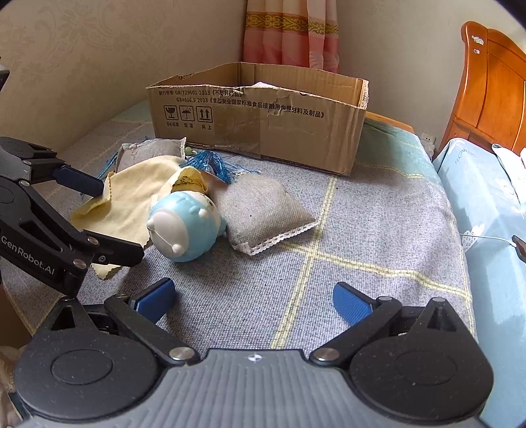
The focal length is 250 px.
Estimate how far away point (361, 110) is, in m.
0.18
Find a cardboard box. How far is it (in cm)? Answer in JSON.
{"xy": [307, 120], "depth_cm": 20.8}
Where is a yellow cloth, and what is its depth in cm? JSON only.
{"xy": [119, 213], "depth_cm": 19.1}
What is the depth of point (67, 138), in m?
0.32
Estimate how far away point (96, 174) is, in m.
0.25
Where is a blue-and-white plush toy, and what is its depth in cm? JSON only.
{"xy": [185, 223], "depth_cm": 13.7}
